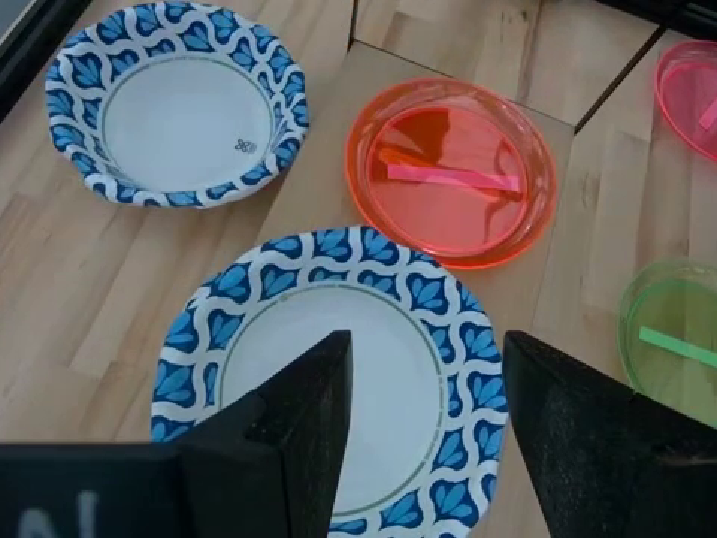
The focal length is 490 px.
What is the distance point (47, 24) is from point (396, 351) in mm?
384

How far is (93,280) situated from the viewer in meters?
0.35

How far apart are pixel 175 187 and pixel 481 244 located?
0.23 meters

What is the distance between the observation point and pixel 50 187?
1.209 ft

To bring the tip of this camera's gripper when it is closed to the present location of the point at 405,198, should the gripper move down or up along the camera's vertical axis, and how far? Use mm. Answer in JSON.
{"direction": "up", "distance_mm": 71}

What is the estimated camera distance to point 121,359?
1.093 feet

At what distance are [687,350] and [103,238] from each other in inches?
18.41

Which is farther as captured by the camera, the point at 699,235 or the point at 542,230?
the point at 699,235

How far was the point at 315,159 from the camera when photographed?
35.2cm

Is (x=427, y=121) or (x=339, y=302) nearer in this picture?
(x=339, y=302)

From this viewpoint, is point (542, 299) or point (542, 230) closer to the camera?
point (542, 230)

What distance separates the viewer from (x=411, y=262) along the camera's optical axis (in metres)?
0.28

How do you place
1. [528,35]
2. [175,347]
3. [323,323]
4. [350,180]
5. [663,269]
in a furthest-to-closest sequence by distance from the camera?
1. [528,35]
2. [663,269]
3. [350,180]
4. [323,323]
5. [175,347]

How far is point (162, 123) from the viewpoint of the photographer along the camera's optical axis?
0.39m

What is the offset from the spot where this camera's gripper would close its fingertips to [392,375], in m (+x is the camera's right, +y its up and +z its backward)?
(0.003, -0.043, -0.178)

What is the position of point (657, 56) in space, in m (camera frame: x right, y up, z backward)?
(0.321, 0.229, -0.495)

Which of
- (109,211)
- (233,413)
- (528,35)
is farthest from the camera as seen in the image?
(528,35)

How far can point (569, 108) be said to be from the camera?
1.497ft

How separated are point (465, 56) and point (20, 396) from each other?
452 millimetres

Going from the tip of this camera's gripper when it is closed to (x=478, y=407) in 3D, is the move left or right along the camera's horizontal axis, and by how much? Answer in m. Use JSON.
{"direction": "right", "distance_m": 0.048}

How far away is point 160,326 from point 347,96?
21.7 centimetres

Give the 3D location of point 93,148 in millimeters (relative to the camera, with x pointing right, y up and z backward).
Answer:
(-187, 85, -355)

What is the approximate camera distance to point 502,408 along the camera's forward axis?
0.25 m

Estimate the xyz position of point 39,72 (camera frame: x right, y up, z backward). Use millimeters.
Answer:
(-254, 157, -403)

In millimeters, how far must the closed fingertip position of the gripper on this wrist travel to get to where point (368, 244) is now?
171

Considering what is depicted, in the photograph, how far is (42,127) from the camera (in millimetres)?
384

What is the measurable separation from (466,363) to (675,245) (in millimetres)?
278
